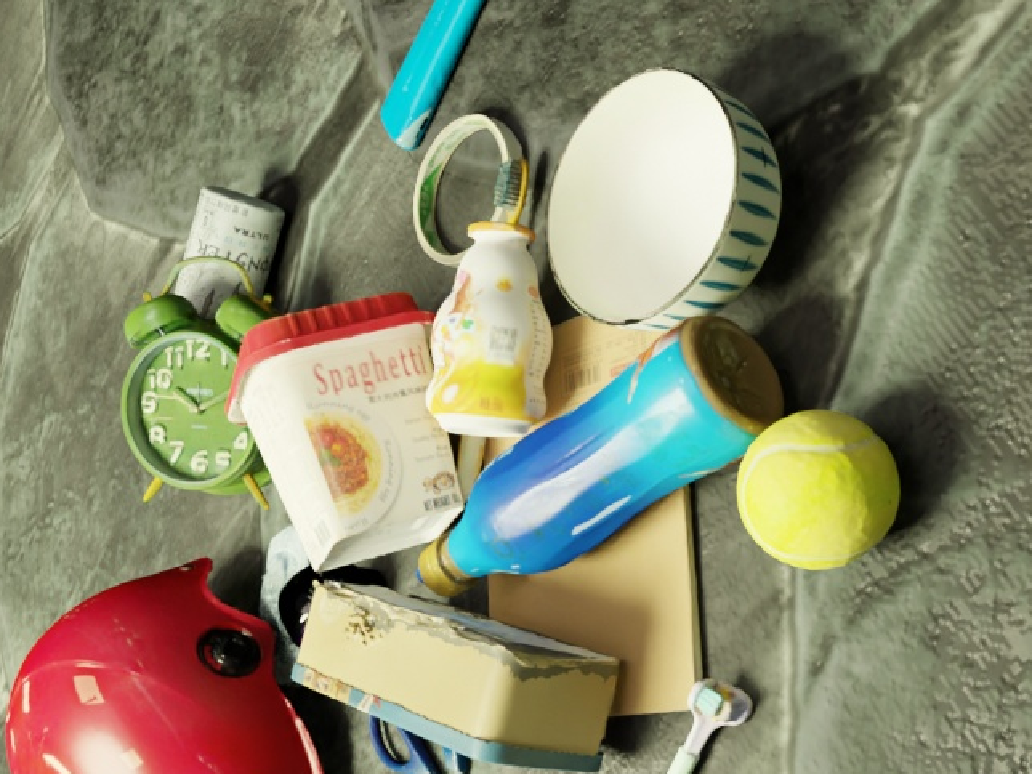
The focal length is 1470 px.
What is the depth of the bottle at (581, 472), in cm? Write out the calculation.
Edge pixels: (433, 591), (764, 350)
True size across the view ≈ 19.5 cm
Apparent size = √((764 - 433)² + (591 - 350)²) = 409 px
Depth = focal length · true size / apparent size = 1470 · 19.5 / 409 = 70.1 cm
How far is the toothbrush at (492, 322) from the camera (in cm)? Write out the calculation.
Edge pixels: (518, 156), (507, 448)
True size across the view ≈ 15.9 cm
Apparent size = √((518 - 507)² + (448 - 156)²) = 292 px
Depth = focal length · true size / apparent size = 1470 · 15.9 / 292 = 80.0 cm
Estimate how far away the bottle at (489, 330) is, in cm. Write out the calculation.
Edge pixels: (497, 222), (486, 438)
True size across the view ≈ 11.2 cm
Apparent size = √((497 - 486)² + (438 - 222)²) = 216 px
Depth = focal length · true size / apparent size = 1470 · 11.2 / 216 = 76.2 cm
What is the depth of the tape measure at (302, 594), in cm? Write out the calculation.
Edge pixels: (288, 636), (383, 574)
True size across the view ≈ 6.7 cm
Apparent size = √((383 - 288)² + (636 - 574)²) = 113 px
Depth = focal length · true size / apparent size = 1470 · 6.7 / 113 = 87.2 cm
